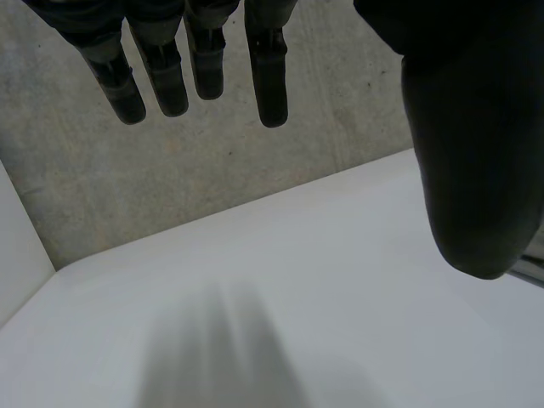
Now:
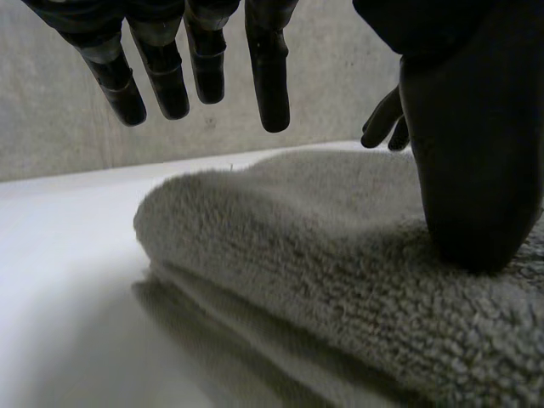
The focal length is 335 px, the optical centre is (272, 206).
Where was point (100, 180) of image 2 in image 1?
[353, 181]
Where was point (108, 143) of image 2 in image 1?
[338, 148]
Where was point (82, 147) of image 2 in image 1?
[319, 155]
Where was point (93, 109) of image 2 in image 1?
[325, 120]
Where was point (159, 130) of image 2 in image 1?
[377, 127]
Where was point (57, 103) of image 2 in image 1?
[298, 121]
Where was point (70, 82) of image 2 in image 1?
[306, 100]
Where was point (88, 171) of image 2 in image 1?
[325, 175]
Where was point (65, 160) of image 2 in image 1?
[307, 169]
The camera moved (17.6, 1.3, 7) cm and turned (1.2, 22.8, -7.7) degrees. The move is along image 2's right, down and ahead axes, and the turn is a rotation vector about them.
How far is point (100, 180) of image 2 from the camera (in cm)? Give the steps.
Same point in image 1: (353, 181)
Lens distortion: small
With the camera's turn undone = (353, 181) rotated by (-1.2, -22.8, 7.7) degrees = (220, 190)
Disparity in x = 220 − 100 = 120 px
Pixels from centre = 220 − 272 = -52 px
Depth = (focal length × move right − pixels from centre × move ahead) / disparity = (335 × 17.6 − (-52) × 7) / 120 = (5896 − (-364)) / 120 = 6260 / 120 = 52.2 cm
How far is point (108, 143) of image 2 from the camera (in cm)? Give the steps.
Same point in image 1: (338, 148)
Lens distortion: small
With the camera's turn undone = (338, 148) rotated by (-1.2, -22.8, 7.7) degrees = (210, 156)
Disparity in x = 210 − 108 = 102 px
Pixels from centre = 210 − 272 = -62 px
Depth = (focal length × move right − pixels from centre × move ahead) / disparity = (335 × 17.6 − (-62) × 7) / 102 = (5896 − (-434)) / 102 = 6330 / 102 = 62.1 cm
